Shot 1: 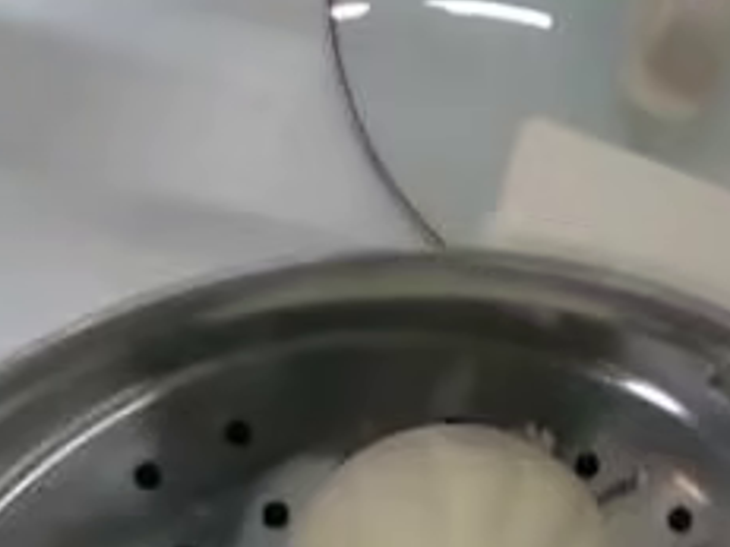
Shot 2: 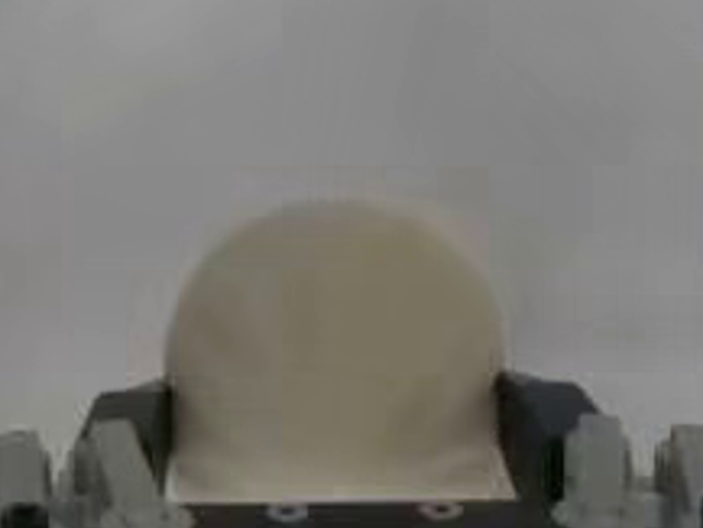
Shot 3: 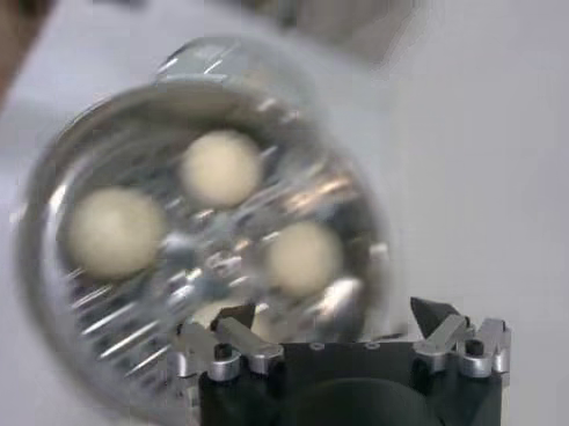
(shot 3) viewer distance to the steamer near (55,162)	294 millimetres
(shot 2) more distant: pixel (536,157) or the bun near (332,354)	Pixel (536,157)
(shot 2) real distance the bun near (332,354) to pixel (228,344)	22 millimetres
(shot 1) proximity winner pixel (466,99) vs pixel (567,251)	Pixel (567,251)
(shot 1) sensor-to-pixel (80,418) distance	248 millimetres
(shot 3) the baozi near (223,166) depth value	371 millimetres
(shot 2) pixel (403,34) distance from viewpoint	310 millimetres
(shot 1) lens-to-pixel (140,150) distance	429 millimetres
